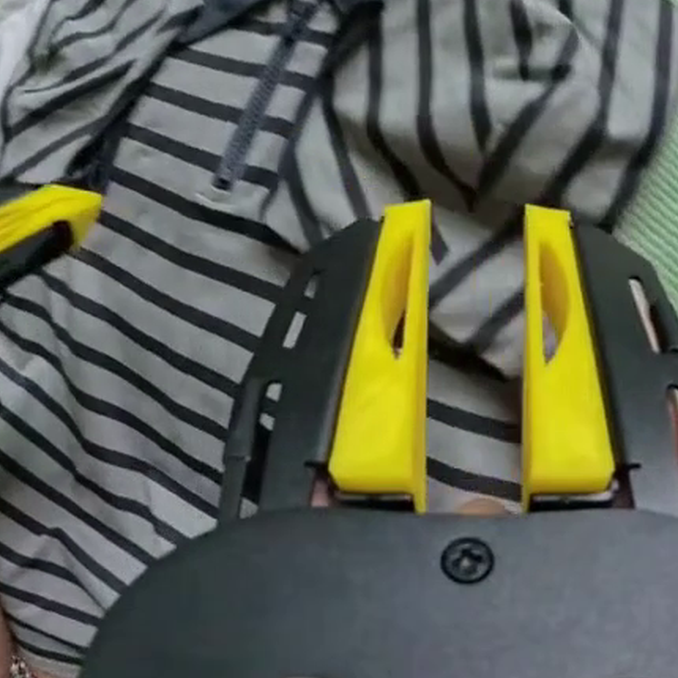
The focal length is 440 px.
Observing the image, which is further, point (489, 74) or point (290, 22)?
point (290, 22)

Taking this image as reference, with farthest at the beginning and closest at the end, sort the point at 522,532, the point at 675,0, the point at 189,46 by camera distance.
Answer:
the point at 189,46 > the point at 675,0 > the point at 522,532

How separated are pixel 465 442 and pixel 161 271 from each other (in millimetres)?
228

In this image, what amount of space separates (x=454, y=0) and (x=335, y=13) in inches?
3.38

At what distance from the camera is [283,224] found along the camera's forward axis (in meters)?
0.271

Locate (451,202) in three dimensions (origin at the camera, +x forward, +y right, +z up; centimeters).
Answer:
(23.7, 6.3, 7.7)

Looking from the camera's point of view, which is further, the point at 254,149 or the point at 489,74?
the point at 254,149

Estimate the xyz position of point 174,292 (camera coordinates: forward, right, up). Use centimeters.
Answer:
(30.1, -11.4, 2.7)

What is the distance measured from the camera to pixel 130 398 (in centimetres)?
31.8

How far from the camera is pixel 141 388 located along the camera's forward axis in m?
0.314

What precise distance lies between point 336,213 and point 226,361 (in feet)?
0.382

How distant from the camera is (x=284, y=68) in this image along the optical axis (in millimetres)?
268

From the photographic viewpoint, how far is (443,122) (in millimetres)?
223

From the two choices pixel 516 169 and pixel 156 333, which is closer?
pixel 516 169

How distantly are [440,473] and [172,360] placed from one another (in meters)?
0.186

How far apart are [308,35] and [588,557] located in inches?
12.69

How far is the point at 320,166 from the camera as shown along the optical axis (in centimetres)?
26.1

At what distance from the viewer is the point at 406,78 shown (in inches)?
9.32

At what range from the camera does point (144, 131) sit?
30.5cm

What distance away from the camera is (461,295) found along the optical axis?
0.236 metres

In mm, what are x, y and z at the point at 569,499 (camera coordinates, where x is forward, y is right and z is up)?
(61, 33, -27)

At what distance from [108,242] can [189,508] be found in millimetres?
196

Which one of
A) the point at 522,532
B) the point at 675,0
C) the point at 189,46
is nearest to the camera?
the point at 522,532
